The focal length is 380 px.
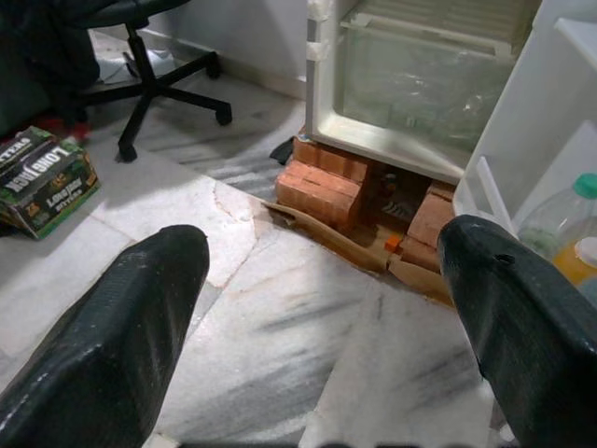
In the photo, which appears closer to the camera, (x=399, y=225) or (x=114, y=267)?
(x=114, y=267)

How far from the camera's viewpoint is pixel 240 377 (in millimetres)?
776

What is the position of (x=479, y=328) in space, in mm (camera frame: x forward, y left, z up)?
(81, -39, -22)

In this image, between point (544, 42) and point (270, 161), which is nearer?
point (544, 42)

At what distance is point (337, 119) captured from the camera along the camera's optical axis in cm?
90.5

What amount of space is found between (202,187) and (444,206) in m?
0.674

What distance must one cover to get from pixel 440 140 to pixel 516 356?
2.815 feet

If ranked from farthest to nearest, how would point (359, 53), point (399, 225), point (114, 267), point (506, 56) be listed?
point (399, 225), point (359, 53), point (506, 56), point (114, 267)

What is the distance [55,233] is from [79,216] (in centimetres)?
7.5

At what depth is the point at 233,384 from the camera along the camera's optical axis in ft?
2.518

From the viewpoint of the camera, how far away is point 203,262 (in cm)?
10.0

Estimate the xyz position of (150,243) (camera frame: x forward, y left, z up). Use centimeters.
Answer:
(8.0, 3.2, -0.4)

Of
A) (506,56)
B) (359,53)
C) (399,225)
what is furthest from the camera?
(399,225)

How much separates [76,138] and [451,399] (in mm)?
1308

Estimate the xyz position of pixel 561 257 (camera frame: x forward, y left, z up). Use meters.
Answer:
(0.442, -0.307, -0.039)

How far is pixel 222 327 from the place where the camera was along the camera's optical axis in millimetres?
841

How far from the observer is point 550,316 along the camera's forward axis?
0.059m

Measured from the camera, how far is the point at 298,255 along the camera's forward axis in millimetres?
946

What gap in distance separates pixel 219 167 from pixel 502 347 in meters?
1.149

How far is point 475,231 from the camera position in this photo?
86mm

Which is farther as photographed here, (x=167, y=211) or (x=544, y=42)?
(x=167, y=211)

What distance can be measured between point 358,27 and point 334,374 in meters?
0.701

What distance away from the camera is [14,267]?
95.5 cm
